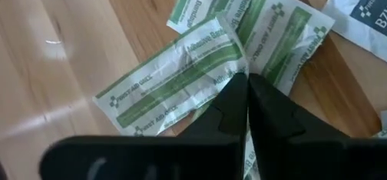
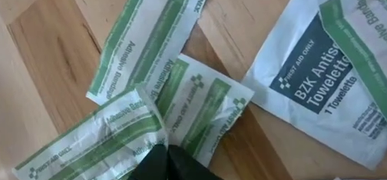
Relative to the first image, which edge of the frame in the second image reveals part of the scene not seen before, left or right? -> right
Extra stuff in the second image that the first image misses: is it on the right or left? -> right
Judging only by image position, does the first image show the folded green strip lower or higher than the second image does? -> higher
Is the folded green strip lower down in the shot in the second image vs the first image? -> yes
